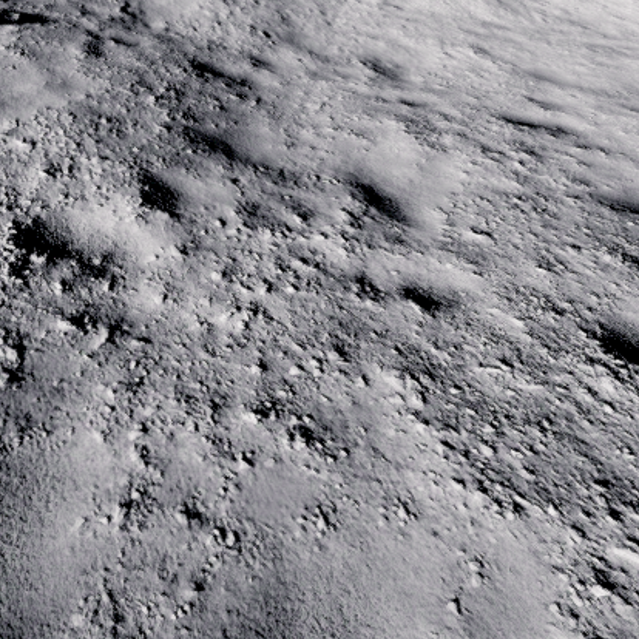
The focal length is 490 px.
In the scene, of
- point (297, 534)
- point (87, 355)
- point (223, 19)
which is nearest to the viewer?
point (297, 534)

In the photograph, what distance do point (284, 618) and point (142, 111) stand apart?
4.96m

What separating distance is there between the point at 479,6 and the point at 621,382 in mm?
10575

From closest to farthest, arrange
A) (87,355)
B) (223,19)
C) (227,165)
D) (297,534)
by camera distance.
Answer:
(297,534) < (87,355) < (227,165) < (223,19)

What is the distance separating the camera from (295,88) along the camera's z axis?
663cm

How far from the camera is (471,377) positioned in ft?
10.1

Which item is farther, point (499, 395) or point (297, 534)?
point (499, 395)

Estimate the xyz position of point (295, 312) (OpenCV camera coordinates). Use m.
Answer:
(-0.17, -0.06, 3.32)

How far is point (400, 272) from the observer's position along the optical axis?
3.77m

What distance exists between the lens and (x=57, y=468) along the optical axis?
2.24m

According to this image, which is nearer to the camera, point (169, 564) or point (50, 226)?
point (169, 564)

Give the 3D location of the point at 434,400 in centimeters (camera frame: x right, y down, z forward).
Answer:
(63, 44, 289)

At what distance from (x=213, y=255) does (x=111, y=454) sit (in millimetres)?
1733

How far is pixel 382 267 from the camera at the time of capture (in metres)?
3.78

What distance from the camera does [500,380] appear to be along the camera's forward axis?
308 cm

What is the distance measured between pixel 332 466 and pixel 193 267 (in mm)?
1774

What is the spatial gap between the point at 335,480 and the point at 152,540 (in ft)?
2.79

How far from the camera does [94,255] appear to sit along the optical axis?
3406mm

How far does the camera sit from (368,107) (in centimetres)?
638

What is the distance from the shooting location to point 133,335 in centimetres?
296

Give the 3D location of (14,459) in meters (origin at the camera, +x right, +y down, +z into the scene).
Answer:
(-1.42, 0.64, 2.24)

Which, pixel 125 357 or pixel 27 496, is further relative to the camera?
pixel 125 357

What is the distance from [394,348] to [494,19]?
10.3 m
